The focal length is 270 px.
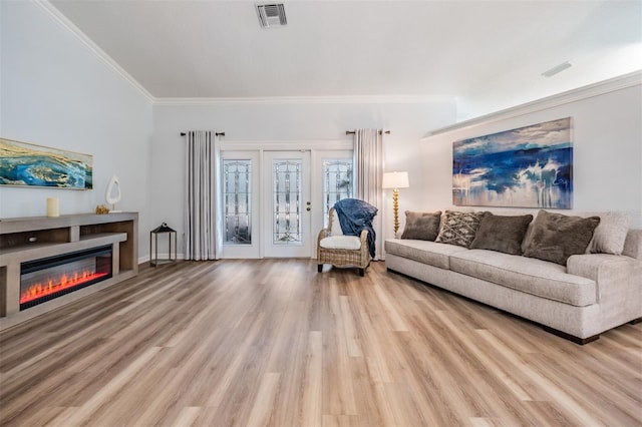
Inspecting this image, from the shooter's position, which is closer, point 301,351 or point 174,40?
point 301,351

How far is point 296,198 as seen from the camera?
5.05 metres

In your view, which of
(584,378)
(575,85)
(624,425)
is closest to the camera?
(624,425)

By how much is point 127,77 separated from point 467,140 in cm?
525

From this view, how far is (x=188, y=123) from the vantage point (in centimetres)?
498

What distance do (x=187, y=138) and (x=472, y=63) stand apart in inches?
185

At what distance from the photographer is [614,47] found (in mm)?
3293

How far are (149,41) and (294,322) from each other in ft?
11.8

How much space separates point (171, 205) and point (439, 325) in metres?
4.69

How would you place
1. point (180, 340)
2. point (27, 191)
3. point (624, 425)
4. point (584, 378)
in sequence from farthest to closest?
point (27, 191), point (180, 340), point (584, 378), point (624, 425)

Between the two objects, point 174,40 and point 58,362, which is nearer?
point 58,362

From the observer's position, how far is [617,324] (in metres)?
2.15

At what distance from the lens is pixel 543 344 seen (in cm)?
199

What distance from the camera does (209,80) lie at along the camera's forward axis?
421 centimetres

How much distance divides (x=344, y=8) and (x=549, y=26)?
7.40 feet

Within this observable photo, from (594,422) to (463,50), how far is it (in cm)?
377

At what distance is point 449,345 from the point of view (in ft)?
6.42

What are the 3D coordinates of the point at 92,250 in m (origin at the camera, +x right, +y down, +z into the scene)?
(-2.58, 0.41, 3.08)

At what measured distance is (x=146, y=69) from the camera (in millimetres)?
3908

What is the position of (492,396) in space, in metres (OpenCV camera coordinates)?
(0.90, 0.96, 1.43)

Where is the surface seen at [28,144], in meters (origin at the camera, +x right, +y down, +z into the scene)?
(-2.85, -0.67, 2.65)

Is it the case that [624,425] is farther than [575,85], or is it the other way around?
[575,85]

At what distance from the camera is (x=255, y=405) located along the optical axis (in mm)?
1370
